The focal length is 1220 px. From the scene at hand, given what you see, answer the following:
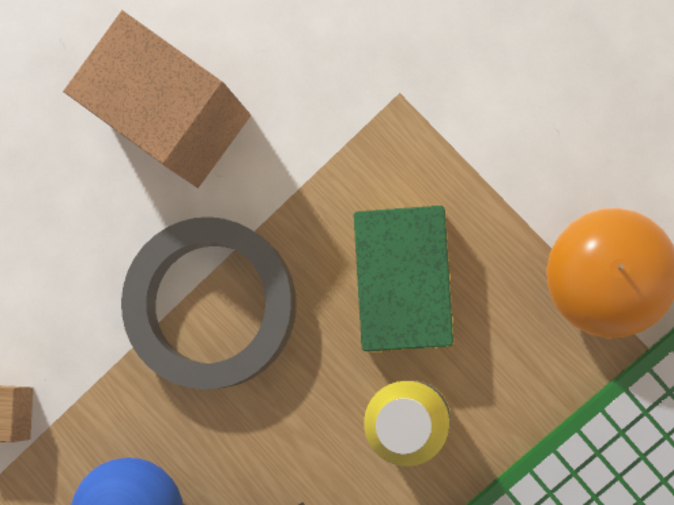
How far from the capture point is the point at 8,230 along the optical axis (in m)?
0.805

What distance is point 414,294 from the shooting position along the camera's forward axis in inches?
29.11

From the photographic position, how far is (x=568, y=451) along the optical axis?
73.5 centimetres

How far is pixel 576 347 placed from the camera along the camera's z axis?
2.486 feet

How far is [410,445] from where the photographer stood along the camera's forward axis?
2.158 feet

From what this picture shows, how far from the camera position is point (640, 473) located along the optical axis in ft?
2.393

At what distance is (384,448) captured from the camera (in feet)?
2.229

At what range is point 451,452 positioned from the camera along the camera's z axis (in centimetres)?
76.0

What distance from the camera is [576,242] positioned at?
2.306 ft
